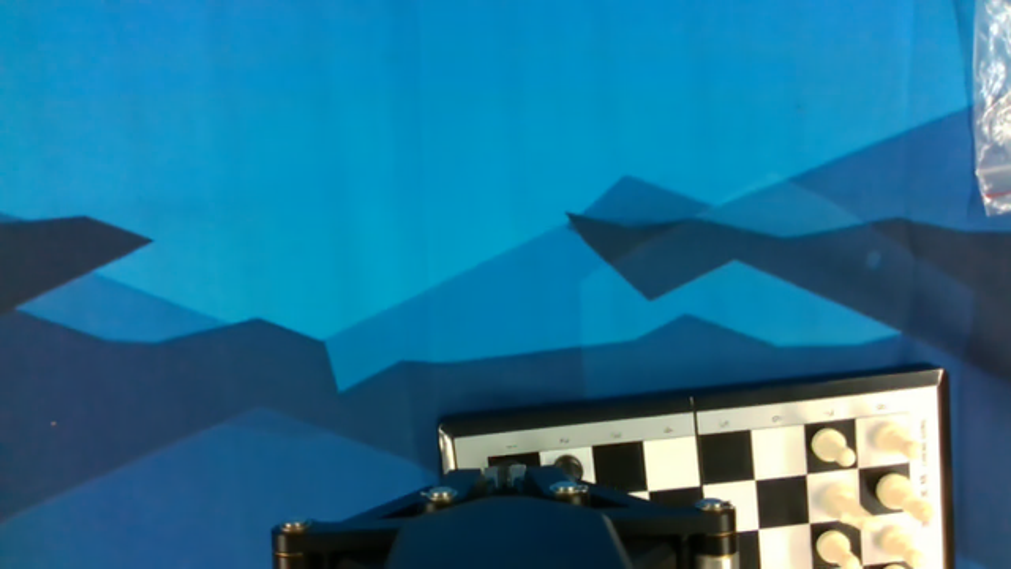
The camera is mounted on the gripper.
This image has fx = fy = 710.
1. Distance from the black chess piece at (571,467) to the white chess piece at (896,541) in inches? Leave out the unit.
5.8
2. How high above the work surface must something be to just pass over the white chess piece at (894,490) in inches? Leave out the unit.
0.6
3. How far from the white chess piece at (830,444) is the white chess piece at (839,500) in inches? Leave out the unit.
1.0
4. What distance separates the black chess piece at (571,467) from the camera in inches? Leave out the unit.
12.1
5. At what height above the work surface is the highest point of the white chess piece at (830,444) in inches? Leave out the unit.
1.0
